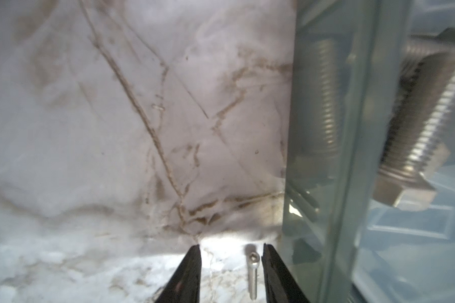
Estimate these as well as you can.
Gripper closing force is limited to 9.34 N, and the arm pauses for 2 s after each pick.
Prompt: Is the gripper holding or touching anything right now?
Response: Perhaps the small metal piece; contact isn't clear.

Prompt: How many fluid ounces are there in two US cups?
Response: Two US cups make 16 US fluid ounces.

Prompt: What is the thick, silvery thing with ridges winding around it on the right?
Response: It is a large threaded metal bolt.

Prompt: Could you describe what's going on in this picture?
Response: A marbled, pale surface with brownish veins fills much of the view, with a translucent bluish bin on the right holding large metal bolts. Two dark gripper fingertips show at the bottom edge, with a small, thin metal piece near them.

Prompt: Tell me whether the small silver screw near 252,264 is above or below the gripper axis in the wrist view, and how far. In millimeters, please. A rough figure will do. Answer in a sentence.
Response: In the end effector's frame, the small silver screw near 252,264's up/down displacement from the approach line is 19 millimeters down.

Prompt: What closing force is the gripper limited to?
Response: The gripper's closing force is limited to 9.34 N.

